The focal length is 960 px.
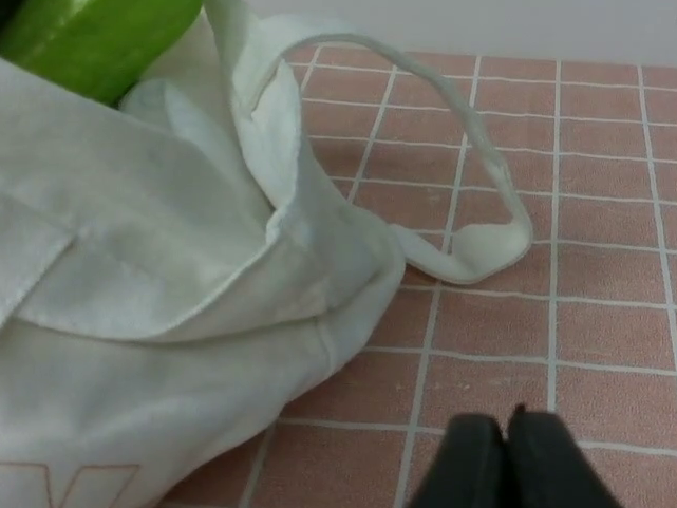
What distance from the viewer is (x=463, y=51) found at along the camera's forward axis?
560 millimetres

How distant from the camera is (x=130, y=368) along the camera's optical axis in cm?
26.8

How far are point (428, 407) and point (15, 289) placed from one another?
0.489ft

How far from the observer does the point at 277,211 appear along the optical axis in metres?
0.270

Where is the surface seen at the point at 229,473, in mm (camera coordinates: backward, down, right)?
(-322, 72, -35)

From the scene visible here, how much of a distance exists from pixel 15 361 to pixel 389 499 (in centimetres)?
12.3

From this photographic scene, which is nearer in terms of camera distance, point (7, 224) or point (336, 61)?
point (7, 224)

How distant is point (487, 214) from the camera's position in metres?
0.435

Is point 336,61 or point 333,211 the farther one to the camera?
point 336,61

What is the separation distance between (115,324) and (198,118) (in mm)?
72

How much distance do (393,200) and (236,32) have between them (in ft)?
0.491

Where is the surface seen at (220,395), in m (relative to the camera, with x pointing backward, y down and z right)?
(-0.275, 0.040, -0.033)

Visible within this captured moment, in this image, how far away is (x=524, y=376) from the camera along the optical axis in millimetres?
349

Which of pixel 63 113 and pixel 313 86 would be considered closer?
pixel 63 113

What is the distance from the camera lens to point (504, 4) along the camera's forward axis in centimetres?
53.7

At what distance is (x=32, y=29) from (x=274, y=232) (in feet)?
0.351

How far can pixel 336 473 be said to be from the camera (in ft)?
1.048

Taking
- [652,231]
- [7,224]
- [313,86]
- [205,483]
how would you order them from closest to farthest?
[7,224]
[205,483]
[652,231]
[313,86]

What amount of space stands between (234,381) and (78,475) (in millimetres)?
47

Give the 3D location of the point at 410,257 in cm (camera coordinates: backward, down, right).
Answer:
(-38.9, 0.1, 2.9)

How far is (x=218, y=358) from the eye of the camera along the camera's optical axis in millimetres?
281

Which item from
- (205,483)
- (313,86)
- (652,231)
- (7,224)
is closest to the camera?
(7,224)

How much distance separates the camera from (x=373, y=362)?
35.9cm
